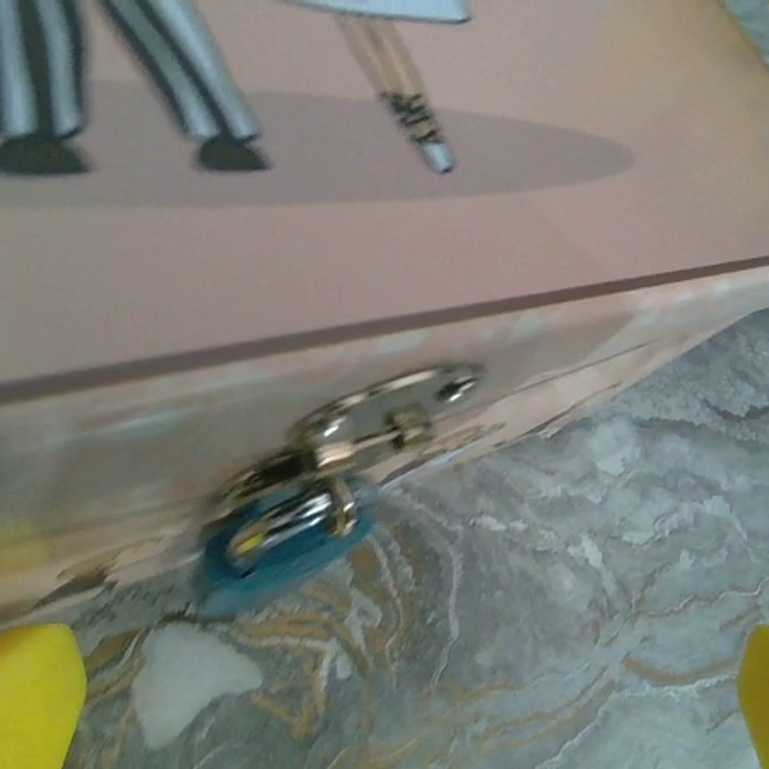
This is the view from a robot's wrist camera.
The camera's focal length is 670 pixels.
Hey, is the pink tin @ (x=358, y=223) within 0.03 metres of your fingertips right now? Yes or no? no
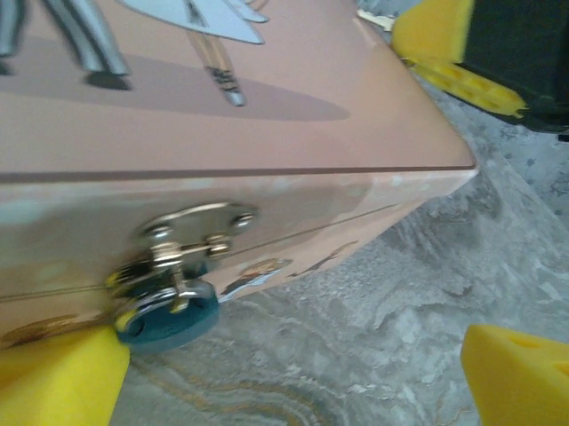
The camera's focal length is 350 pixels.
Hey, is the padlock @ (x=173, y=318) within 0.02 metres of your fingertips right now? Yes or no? no
